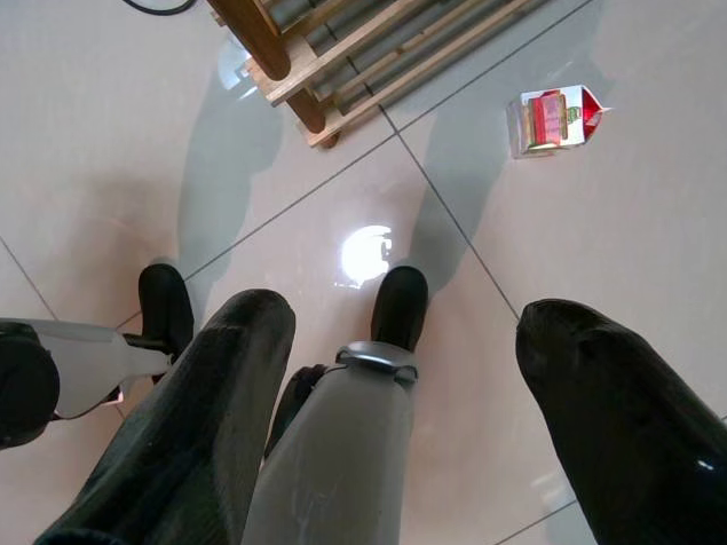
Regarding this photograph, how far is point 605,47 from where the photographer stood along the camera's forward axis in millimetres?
579

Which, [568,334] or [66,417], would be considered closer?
[568,334]

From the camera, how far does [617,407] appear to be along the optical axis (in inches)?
2.67

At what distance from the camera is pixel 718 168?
0.576m

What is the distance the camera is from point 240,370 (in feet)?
0.225

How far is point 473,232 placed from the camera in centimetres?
62.9

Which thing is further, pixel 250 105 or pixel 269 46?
pixel 250 105

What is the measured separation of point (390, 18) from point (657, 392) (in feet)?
1.226

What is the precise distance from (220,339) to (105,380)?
18.57 inches

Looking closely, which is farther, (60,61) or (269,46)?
(60,61)

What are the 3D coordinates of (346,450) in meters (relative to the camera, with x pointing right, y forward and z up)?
(-0.007, 0.189, -0.074)

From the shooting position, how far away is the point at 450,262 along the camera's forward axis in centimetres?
64.4

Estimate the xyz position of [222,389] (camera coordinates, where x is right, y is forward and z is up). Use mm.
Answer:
(-19, 63, -16)

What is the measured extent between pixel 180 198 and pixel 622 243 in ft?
2.029

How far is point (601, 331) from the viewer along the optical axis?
0.249 ft

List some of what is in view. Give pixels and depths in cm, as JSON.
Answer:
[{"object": "small red-and-white carton", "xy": [552, 118], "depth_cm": 54.4}]

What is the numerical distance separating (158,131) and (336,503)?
647 mm

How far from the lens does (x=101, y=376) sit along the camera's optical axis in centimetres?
46.1
